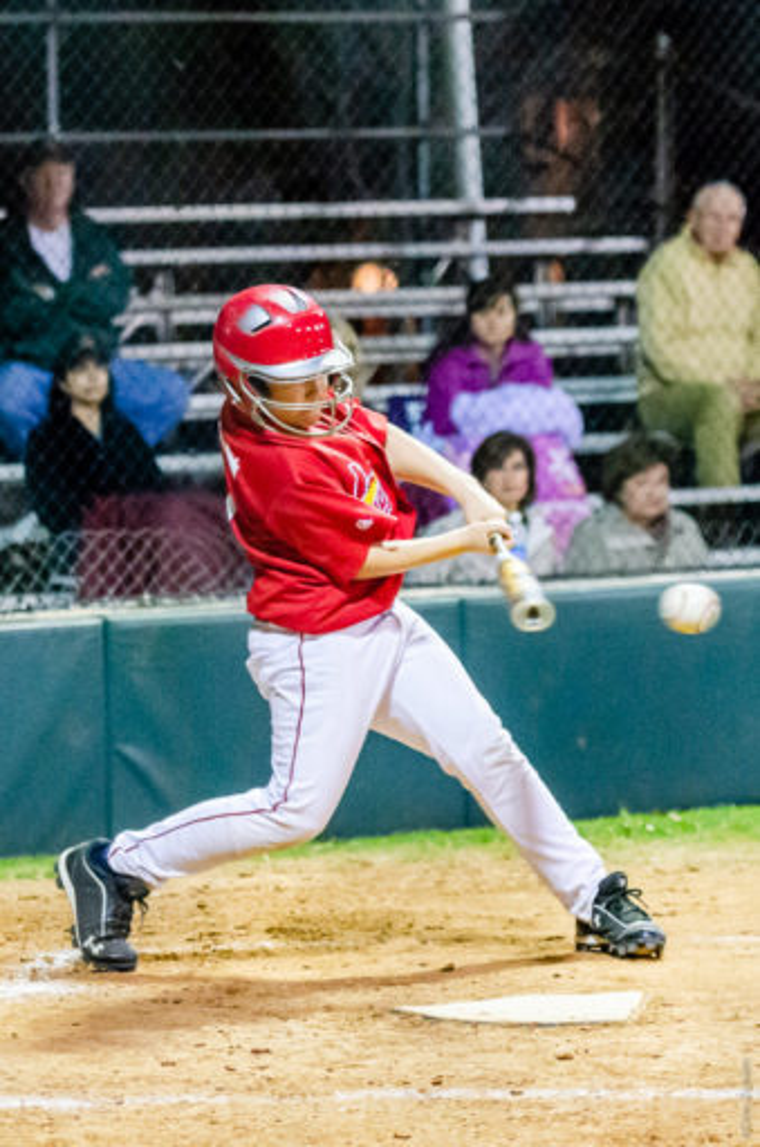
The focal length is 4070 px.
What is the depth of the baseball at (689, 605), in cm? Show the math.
Endpoints: (658, 609), (721, 609)
Actual span ~ 17.1 cm
Span in pixels = 721 - 658 = 63 px
Distance from the camera = focal length * actual span / span in pixels = 4070 * 17.1 / 63 = 1104.7 cm
